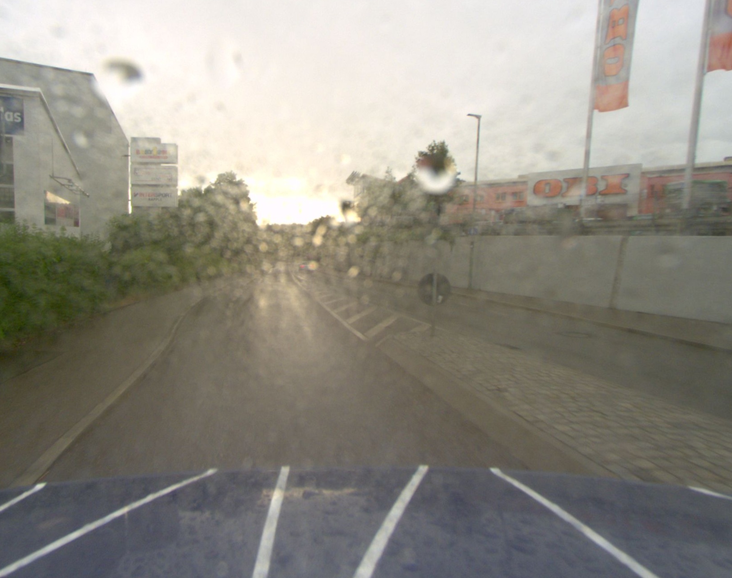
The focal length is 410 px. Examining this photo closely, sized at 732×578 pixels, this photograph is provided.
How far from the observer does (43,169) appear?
32.9 ft

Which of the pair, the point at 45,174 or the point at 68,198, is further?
the point at 68,198

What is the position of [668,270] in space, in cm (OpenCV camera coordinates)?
(750, -55, 1223)

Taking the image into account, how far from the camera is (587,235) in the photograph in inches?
623

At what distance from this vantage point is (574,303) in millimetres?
14997

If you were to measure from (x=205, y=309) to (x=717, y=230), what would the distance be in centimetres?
1416

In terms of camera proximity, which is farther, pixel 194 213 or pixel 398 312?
pixel 194 213

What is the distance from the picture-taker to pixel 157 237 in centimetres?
2010

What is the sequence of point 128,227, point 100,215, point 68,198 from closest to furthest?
point 68,198 → point 128,227 → point 100,215

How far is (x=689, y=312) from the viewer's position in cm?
1168

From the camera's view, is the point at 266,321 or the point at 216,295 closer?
the point at 266,321

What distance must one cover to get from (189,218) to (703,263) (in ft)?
119

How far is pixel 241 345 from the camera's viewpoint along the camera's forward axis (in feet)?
26.5

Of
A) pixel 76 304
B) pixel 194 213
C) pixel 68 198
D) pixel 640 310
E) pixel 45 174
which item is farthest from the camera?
pixel 194 213

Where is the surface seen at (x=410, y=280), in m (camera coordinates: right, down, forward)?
(2.56, -0.61, 27.61)

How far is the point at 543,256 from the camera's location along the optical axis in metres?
16.5

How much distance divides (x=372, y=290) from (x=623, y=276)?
35.0 ft

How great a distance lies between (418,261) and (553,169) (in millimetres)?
31198

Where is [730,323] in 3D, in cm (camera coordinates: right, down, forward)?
(778, 69, 1086)

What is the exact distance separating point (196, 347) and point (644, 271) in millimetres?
12024

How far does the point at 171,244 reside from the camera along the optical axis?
21.0 meters

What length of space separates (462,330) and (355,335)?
8.70 feet

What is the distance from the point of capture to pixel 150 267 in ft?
46.7
